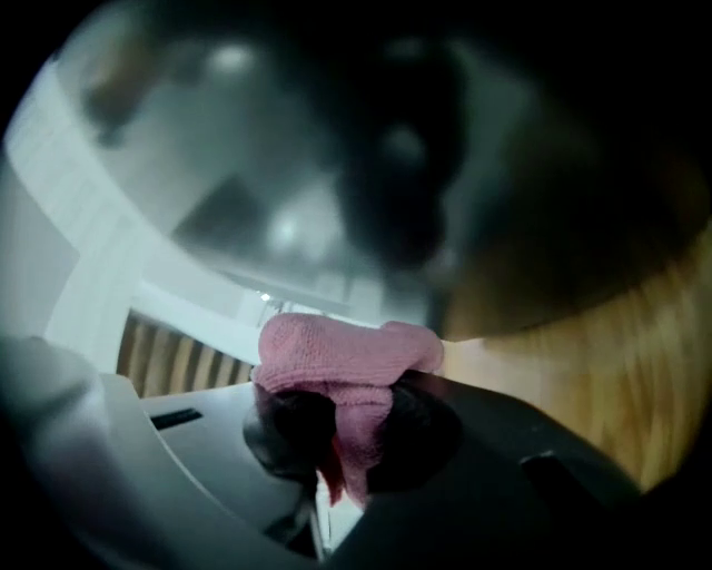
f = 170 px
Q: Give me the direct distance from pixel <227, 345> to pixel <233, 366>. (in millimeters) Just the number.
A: 1372
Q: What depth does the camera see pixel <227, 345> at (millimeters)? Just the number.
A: 837
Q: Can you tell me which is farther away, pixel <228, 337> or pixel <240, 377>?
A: pixel <240, 377>
